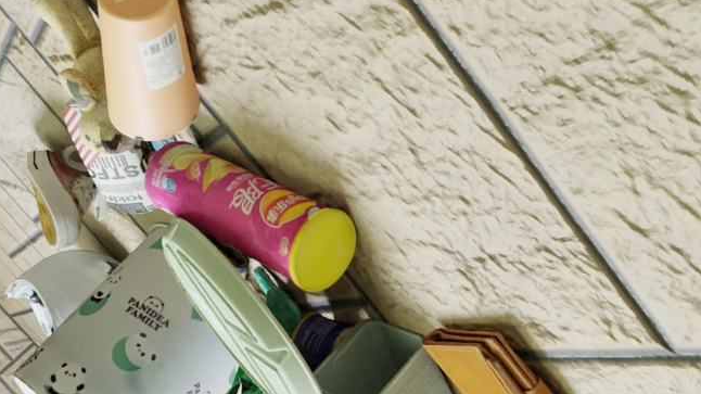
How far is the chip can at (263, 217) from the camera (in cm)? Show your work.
Opposite edges: (150, 153), (348, 265)
Physical size across the view ≈ 20.0 cm
Size in the image = sqrt((348 - 150)^2 + (265 - 153)^2) = 227 px
Focal length ≈ 1000 px
Distance = focal length * physical size / size in the image = 1000 * 20.0 / 227 = 88.1 cm
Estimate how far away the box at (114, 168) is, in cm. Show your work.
Opposite edges: (71, 104), (134, 215)
Physical size across the view ≈ 13.1 cm
Size in the image = sqrt((134 - 71)^2 + (215 - 104)^2) = 128 px
Distance = focal length * physical size / size in the image = 1000 * 13.1 / 128 = 102.3 cm
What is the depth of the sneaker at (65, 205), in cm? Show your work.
Opposite edges: (50, 149), (73, 245)
Physical size across the view ≈ 12.2 cm
Size in the image = sqrt((73 - 50)^2 + (245 - 149)^2) = 99 px
Distance = focal length * physical size / size in the image = 1000 * 12.2 / 99 = 123.2 cm
